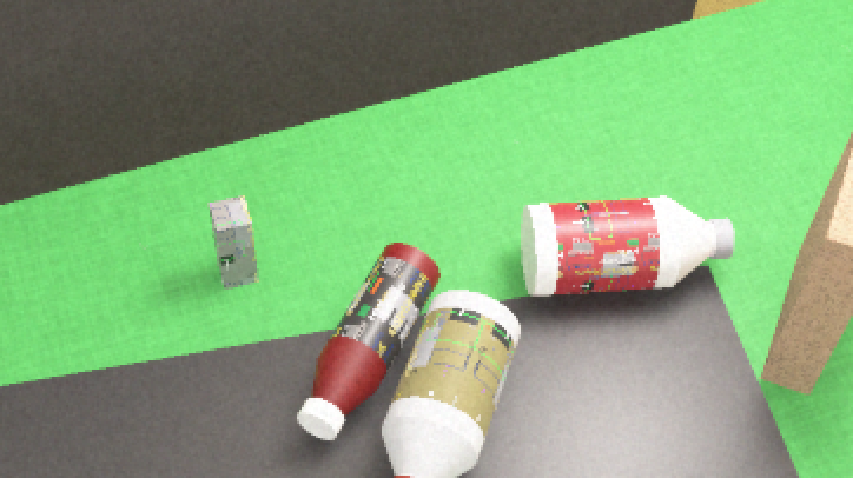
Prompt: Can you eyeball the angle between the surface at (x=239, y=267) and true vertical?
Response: 0 deg.

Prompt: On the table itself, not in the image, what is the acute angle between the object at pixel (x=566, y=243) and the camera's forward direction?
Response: 82 deg.

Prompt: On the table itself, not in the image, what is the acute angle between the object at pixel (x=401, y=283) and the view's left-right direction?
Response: 65 deg.

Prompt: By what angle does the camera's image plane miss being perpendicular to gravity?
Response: 37 deg.

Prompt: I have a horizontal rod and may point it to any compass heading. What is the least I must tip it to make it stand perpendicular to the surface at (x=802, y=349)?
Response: 0 deg.

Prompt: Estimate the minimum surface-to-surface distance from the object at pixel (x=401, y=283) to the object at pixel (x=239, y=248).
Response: 8 centimeters.

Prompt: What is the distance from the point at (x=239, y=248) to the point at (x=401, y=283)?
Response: 12 centimeters.

